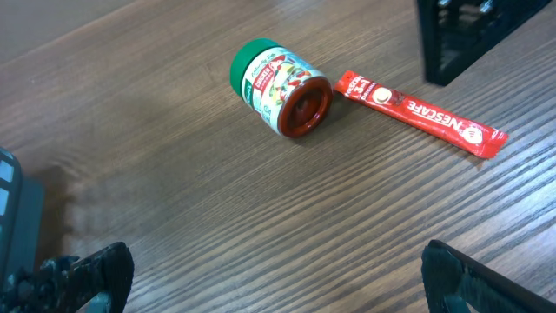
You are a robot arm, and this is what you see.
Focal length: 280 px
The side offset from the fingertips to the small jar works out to 0.3 cm to the right.
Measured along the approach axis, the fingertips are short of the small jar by 16.0 cm.
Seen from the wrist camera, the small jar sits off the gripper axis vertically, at 2.2 cm up.
